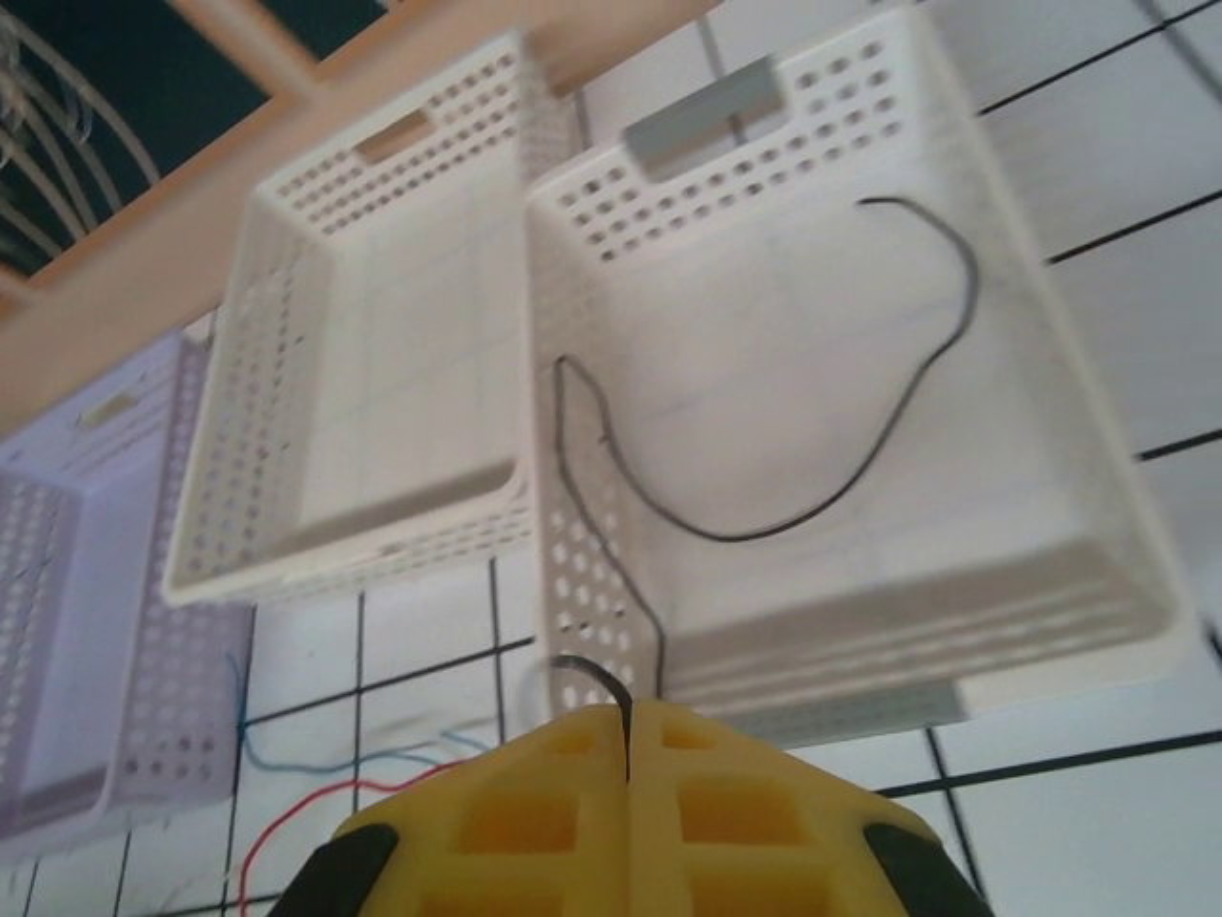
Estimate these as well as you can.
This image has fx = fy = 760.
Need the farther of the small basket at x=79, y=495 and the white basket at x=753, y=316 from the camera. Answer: the small basket
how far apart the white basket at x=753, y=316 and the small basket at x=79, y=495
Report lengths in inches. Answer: ~24.7 inches
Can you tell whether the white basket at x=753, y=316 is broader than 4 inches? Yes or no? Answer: yes
